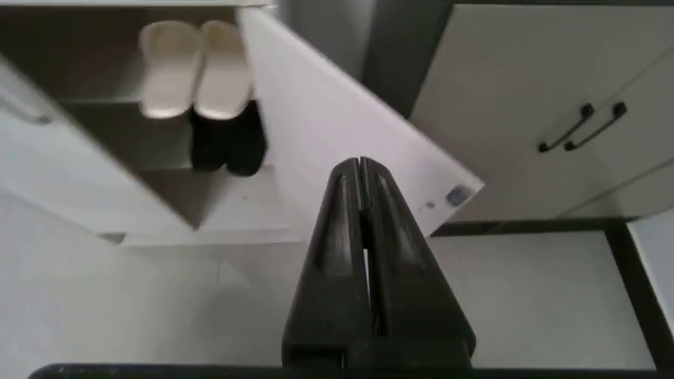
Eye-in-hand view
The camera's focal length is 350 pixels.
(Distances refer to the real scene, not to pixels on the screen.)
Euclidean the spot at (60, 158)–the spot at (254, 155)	12.8 in.
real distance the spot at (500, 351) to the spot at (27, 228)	58.4 in.
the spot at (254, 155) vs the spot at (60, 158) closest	The spot at (60, 158).
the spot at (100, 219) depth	32.9 in.
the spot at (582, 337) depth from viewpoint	42.6 in.
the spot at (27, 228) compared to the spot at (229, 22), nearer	The spot at (229, 22).
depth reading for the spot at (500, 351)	41.6 in.
